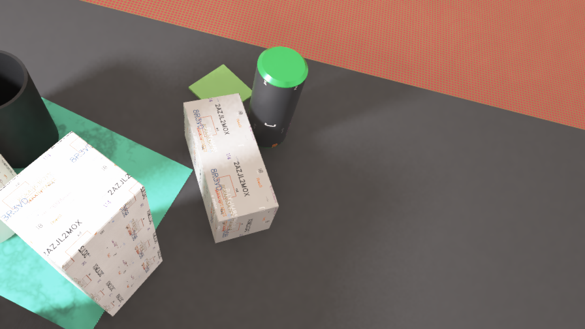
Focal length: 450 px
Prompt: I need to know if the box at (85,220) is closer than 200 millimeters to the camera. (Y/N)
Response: N

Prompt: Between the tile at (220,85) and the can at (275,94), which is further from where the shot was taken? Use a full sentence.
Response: Looking at the can at (275,94) and the tile at (220,85), the one further back is the tile.

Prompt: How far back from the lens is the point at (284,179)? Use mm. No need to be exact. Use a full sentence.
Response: The point at (284,179) sits 550 millimeters from the camera.

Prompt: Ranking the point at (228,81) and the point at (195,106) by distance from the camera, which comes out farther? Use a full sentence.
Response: Between the point at (228,81) and the point at (195,106), the more distant from the lens is the point at (228,81).

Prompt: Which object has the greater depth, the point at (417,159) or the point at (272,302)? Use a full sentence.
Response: Looking at the point at (417,159) and the point at (272,302), the one further back is the point at (417,159).

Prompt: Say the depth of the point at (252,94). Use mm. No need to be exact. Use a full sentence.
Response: Seen from the camera, the point at (252,94) lies at a depth of 497 millimeters.

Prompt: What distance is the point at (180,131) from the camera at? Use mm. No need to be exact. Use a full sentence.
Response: The point at (180,131) appears at a camera distance of 552 millimeters.

